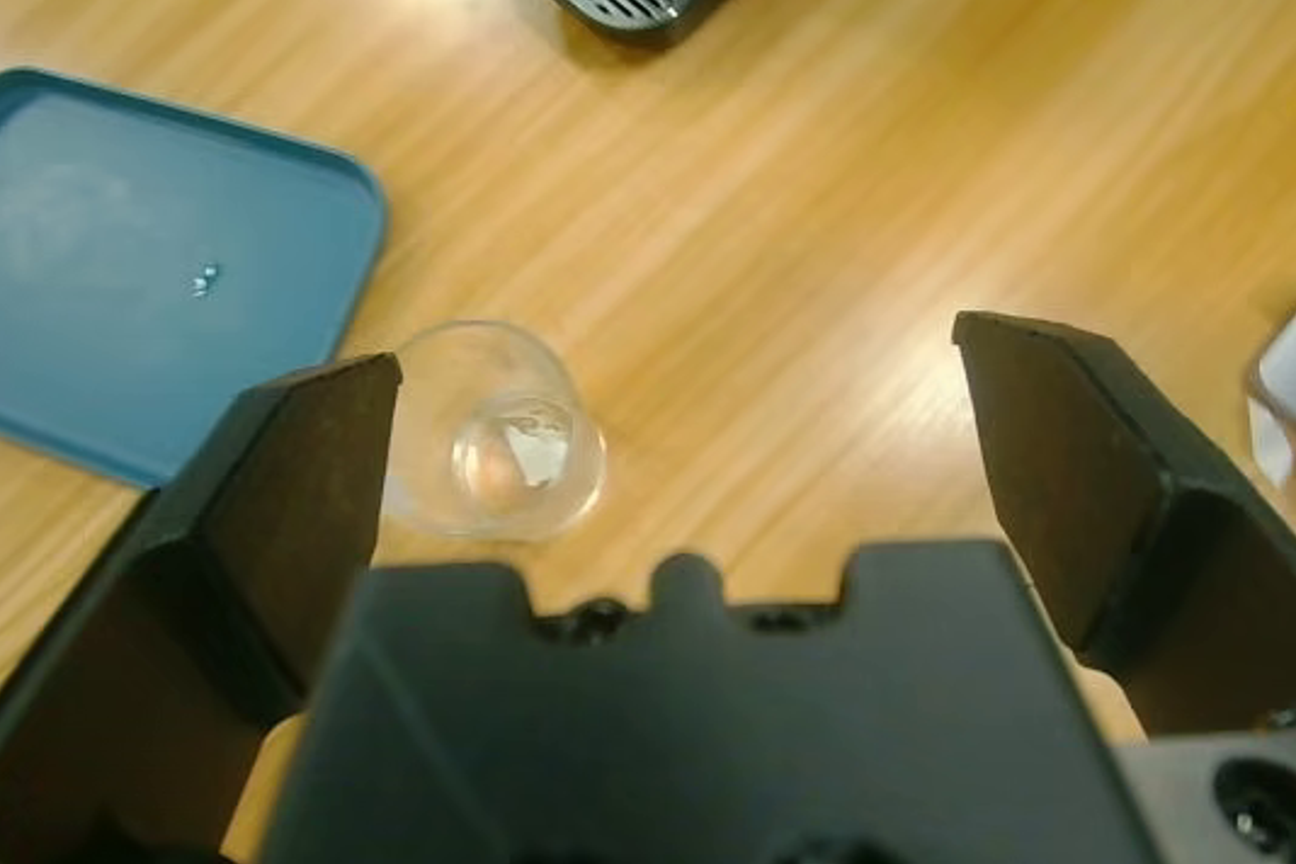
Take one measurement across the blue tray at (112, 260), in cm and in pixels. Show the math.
True size ≈ 17.1 cm
Opposite edges: (55, 452), (183, 109)
Size in pixels = √((183 − 55)² + (452 − 109)²) = 366 px
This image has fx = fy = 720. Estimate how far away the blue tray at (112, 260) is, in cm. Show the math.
Depth = focal length × true size ÷ size in pixels = 720 × 17.1 ÷ 366 = 33.6 cm
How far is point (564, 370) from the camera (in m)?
0.318
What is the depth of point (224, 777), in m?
0.078
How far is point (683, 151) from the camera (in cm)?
33.8
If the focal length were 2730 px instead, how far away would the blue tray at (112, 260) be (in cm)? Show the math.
Depth = focal length × true size ÷ size in pixels = 2730 × 17.1 ÷ 366 = 127.5 cm
